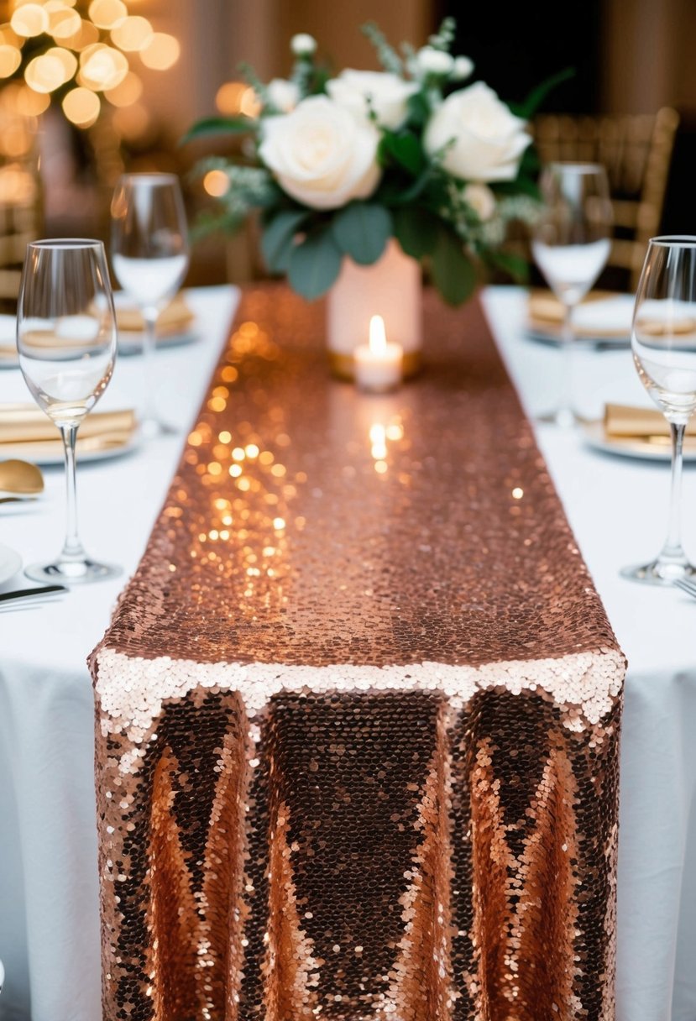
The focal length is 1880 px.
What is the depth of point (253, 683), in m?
1.113
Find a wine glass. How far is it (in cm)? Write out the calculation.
Pixel: (66, 363)
Edges: (66, 238), (70, 584)
Span in the image = √((70 - 66)² + (584 - 238)²) = 346 px
Real span ≈ 22.6 cm
Depth = focal length · real span / span in the image = 1880 · 22.6 / 346 = 122.8 cm
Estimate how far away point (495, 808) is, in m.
1.134
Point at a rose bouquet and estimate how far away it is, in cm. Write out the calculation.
Pixel: (378, 165)
Edges: (197, 165), (534, 169)
Span in the image = √((534 - 197)² + (169 - 165)²) = 337 px
Real span ≈ 28.4 cm
Depth = focal length · real span / span in the image = 1880 · 28.4 / 337 = 158.4 cm
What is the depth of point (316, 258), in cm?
158.2
